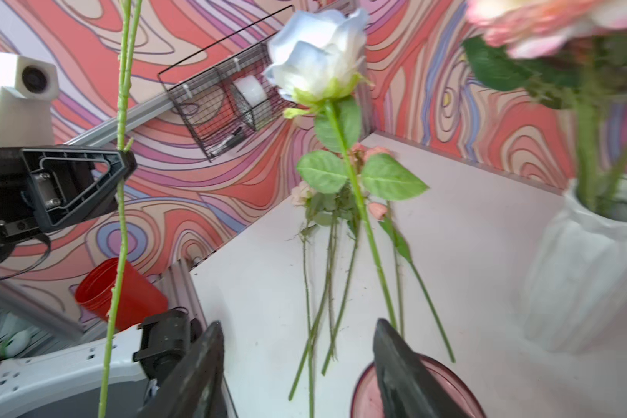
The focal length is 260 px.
> If a robot cleared objects in order of distance from the camera, farthest first, would the pink bloom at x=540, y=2 be cleared before the tall fluted white vase?
A. yes
B. no
B. no
> Which side of the frame, right or left, is free of the tall fluted white vase?
A. right
B. left
B. left
> Should the photographer's focus distance for the pink bloom be set nearer or farther compared with that for the tall fluted white vase?
A. farther
B. nearer
B. nearer
> If this photo were printed and then turned round through a full circle, which side would the pink bloom be on, right or left?
A. right
B. left
A. right
